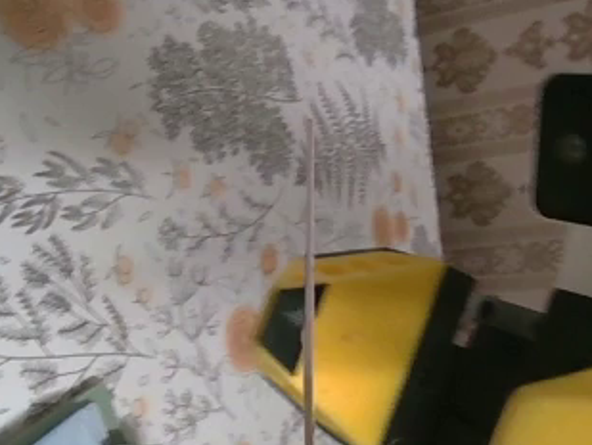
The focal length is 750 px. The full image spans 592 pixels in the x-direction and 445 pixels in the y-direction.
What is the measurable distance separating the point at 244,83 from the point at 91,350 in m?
0.204

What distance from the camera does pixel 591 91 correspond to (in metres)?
0.196

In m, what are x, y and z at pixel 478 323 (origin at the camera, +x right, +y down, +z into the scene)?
(0.055, 0.030, 0.225)

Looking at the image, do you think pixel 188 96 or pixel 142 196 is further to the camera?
pixel 188 96

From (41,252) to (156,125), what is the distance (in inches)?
4.08

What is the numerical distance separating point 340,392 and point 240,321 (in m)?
0.255

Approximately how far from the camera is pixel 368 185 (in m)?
0.610

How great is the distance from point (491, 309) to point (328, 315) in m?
0.067

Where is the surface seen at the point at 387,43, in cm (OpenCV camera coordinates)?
(8.3, -16.1, 67.7)

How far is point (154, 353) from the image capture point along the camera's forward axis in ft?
1.227

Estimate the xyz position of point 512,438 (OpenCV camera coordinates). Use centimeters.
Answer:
(3.4, 3.4, 11.6)

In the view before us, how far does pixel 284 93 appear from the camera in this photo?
50.9 centimetres

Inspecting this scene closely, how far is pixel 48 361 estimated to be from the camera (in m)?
0.318

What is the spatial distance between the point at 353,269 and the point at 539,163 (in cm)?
6.2

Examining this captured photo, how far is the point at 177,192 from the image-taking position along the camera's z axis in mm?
402

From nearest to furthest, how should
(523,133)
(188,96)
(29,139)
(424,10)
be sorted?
1. (29,139)
2. (188,96)
3. (523,133)
4. (424,10)

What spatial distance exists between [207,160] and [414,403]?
25.1 centimetres

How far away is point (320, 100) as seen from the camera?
55.5 centimetres

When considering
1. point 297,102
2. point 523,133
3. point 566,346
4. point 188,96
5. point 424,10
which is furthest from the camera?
point 424,10

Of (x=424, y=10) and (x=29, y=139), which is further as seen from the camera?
(x=424, y=10)

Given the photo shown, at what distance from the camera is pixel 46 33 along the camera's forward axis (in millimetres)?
336

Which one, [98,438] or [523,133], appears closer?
[98,438]

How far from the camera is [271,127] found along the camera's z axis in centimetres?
49.0
